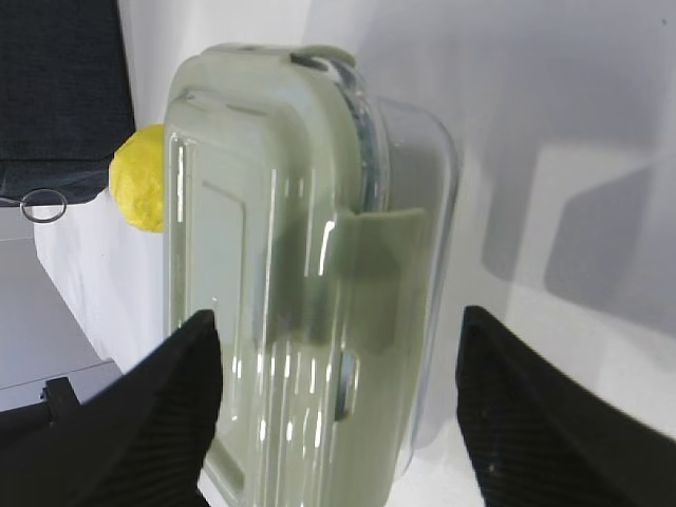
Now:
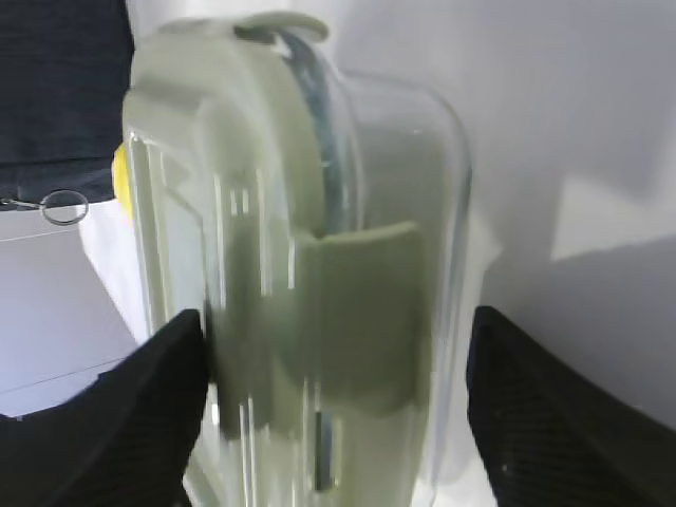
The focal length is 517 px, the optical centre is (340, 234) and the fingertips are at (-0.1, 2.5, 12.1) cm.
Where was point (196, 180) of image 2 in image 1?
[246, 172]
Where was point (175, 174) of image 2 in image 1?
[219, 169]
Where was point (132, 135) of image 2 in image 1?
[173, 136]
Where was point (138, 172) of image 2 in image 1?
[175, 169]
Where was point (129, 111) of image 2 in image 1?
[175, 116]
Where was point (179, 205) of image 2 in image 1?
[220, 195]
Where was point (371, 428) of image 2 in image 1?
[378, 366]
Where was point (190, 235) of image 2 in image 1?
[231, 220]
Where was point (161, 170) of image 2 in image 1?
[200, 166]
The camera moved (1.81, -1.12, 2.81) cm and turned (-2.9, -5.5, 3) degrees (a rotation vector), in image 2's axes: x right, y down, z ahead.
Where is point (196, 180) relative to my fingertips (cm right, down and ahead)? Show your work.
In image 1: (246, 172)
Lens distortion: small
With the camera's turn undone = (246, 172) rotated by (2.9, 5.5, -3) degrees = (292, 150)
Parallax in x = 292 - 196 = 96 px
Pixels from centre = 292 - 340 = -48 px
Depth = (focal length * move right - pixels from centre * move ahead) / parallax = (517 * 1.81 - (-48) * 2.81) / 96 = (935.77 - (-134.88)) / 96 = 1070.65 / 96 = 11.2 cm
Right of the camera = (x - centre x) * depth / focal length = (196 - 340) * 11.2 / 517 = -3.1 cm
Down from the camera = (y - centre y) * depth / focal length = (180 - 234) * 11.2 / 517 = -1.2 cm
From the fingertips = (right, down, depth) - fingertips = (-3.1, -1.2, 11.2) - (-0.1, 2.5, 12.1) = (-3.0, -3.7, -0.9) cm
Is that point where the fingertips would close? no
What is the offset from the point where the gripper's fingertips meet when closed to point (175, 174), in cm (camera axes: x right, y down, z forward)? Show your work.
In image 1: (219, 169)
Lens distortion: small
With the camera's turn undone = (219, 169) rotated by (2.9, 5.5, -3) degrees = (266, 149)
Parallax in x = 266 - 175 = 91 px
Pixels from centre = 266 - 340 = -74 px
Depth = (focal length * move right - pixels from centre * move ahead) / parallax = (517 * 1.81 - (-74) * 2.81) / 91 = (935.77 - (-207.94)) / 91 = 1143.71 / 91 = 12.6 cm
Right of the camera = (x - centre x) * depth / focal length = (175 - 340) * 12.6 / 517 = -4.0 cm
Down from the camera = (y - centre y) * depth / focal length = (174 - 234) * 12.6 / 517 = -1.5 cm
From the fingertips = (right, down, depth) - fingertips = (-4.0, -1.5, 12.6) - (-0.1, 2.5, 12.1) = (-3.9, -4.0, 0.5) cm
Is that point where the fingertips would close? no
